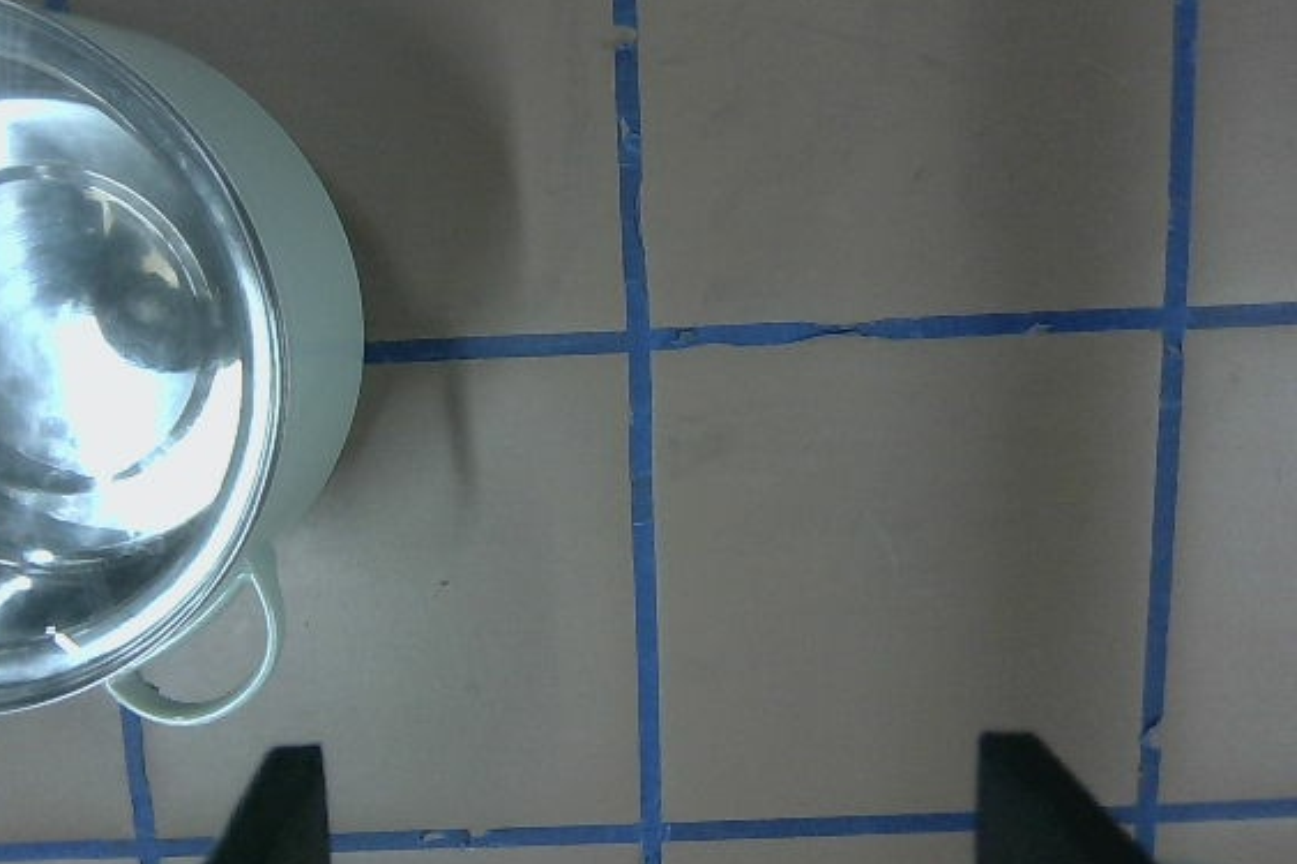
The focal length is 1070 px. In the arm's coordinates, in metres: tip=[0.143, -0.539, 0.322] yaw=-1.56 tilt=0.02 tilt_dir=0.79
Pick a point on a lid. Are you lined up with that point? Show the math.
Lid: at (77, 330)
Going straight down, the gripper lands at: (603, 434)
Error right in the image ≈ -0.213 m
Error up in the image ≈ 0.054 m
Image right, in the arm's axes = (cos(yaw), sin(yaw)) = (cos(-1.56), sin(-1.56)) = (0.011, -1.000)
Image up, in the arm's axes = (-sin(yaw), cos(yaw)) = (1.000, 0.011)
Move = error right · image right + error up · image up = -0.213 · (0.011, -1.000) + 0.054 · (1.000, 0.011) = (0.052, 0.214) m
Target = tip + move = (0.143, -0.539) + (0.052, 0.214) = (0.195, -0.325) m
Length of the move = √(0.052² + 0.214²) = 0.220 m
Lined up (within 0.02 m)? 0.220 ≥ 0.02, so no
